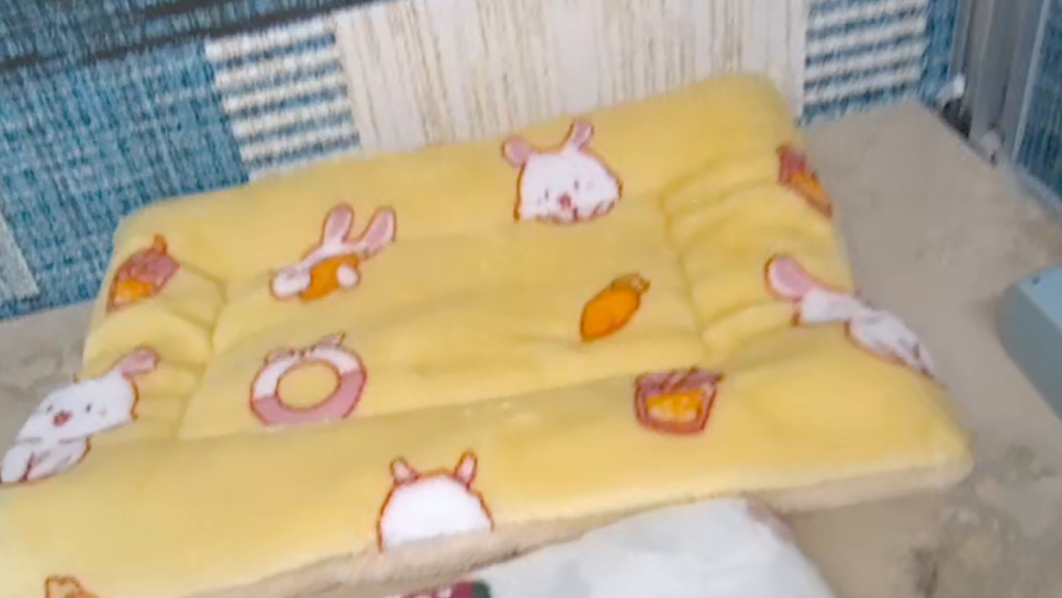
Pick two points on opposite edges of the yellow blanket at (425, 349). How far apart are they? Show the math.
Real size ≈ 34.6 cm
Endpoints: (30, 417), (848, 278)
Apparent size = √((848 − 30)² + (417 − 278)²) = 830 px
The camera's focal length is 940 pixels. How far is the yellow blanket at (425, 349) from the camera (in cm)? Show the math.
Depth = focal length × real size ÷ apparent size = 940 × 34.6 ÷ 830 = 39.2 cm
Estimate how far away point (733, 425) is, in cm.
32.1
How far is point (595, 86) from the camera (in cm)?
53.2
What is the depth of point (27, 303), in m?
0.576
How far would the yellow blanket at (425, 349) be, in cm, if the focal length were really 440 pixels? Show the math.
Depth = focal length × real size ÷ apparent size = 440 × 34.6 ÷ 830 = 18.3 cm
